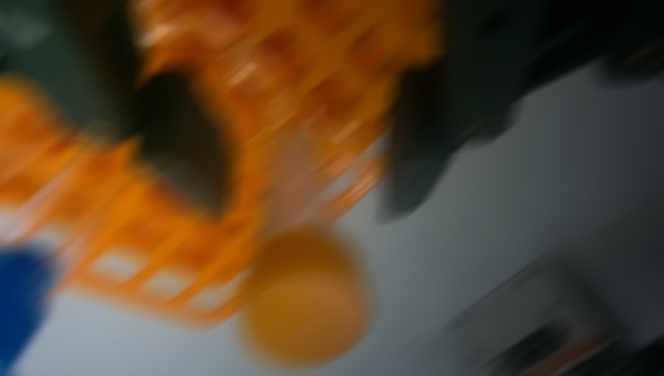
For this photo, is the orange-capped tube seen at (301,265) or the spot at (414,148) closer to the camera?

the orange-capped tube seen at (301,265)

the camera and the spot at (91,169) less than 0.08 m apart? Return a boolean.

false

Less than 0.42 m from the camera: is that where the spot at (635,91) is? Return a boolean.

true

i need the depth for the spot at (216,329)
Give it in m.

0.259 m

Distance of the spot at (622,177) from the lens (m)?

0.241 m

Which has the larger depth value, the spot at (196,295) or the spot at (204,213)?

the spot at (196,295)

